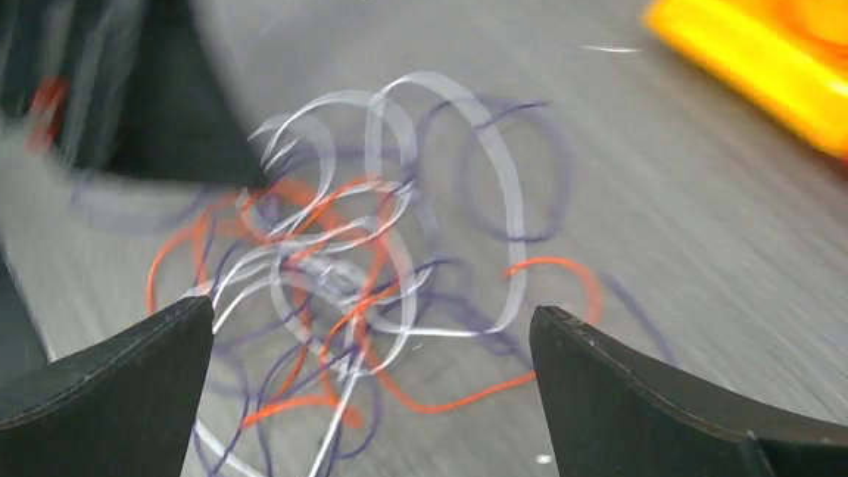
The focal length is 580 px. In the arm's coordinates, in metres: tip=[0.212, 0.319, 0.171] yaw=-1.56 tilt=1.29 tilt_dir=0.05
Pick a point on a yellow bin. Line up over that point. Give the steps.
Yellow bin: pixel (791, 53)
Spot straight below the gripper: (419, 408)
Offset right in the picture ≈ 0.190 m
Offset up in the picture ≈ 0.157 m
Picture right, in the arm's axes = (cos(yaw), sin(yaw)) = (cos(-1.56), sin(-1.56)) = (0.011, -1.000)
Picture up, in the arm's axes = (-sin(yaw), cos(yaw)) = (1.000, 0.011)
Move = offset right × picture right + offset up × picture up = 0.190 × (0.011, -1.000) + 0.157 × (1.000, 0.011) = (0.159, -0.188) m
Goal = tip + move = (0.212, 0.319) + (0.159, -0.188) = (0.371, 0.131) m
Distance to move = √(0.159² + (-0.188)²) = 0.246 m
Already lined up (within 0.02 m)? 0.246 ≥ 0.02, so no
